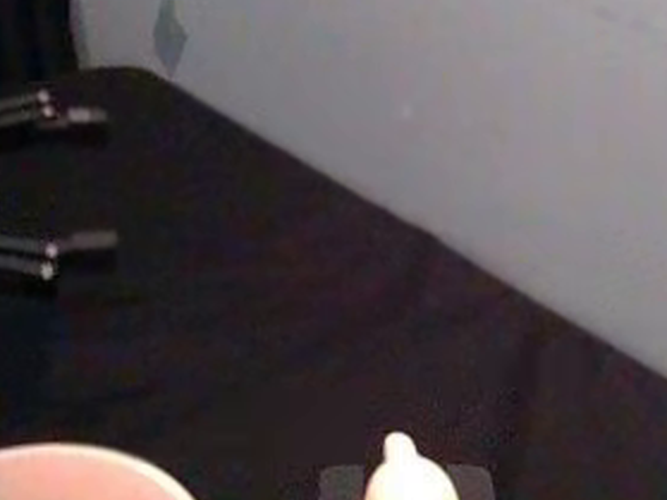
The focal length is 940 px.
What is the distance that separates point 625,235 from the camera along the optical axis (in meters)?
0.491

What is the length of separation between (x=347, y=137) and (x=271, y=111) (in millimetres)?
104

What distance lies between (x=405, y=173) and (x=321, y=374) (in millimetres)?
188

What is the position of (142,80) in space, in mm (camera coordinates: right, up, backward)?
(-180, 161, -886)

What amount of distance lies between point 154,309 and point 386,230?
0.532ft

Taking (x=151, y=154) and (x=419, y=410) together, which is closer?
(x=419, y=410)

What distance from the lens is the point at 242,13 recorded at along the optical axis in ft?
2.422

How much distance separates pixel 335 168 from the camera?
698mm

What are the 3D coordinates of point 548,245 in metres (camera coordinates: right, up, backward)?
(0.124, 0.003, -0.541)

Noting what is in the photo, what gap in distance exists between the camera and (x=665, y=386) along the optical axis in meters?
0.474

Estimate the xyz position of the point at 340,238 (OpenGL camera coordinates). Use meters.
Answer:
(0.005, 0.009, -0.616)

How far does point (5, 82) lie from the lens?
100.0cm

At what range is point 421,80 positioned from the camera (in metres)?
0.585

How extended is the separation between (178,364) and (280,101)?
0.293 meters

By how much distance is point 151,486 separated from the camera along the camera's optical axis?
334mm

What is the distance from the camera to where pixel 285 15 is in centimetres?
68.8

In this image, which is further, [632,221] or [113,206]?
[113,206]

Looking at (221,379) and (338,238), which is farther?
(338,238)

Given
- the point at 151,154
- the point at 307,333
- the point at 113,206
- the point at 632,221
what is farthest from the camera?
the point at 151,154

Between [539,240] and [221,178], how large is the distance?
0.847ft

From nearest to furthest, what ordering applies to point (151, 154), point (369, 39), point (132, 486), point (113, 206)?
1. point (132, 486)
2. point (369, 39)
3. point (113, 206)
4. point (151, 154)

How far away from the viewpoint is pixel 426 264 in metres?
0.583

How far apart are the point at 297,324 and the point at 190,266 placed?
0.309 feet
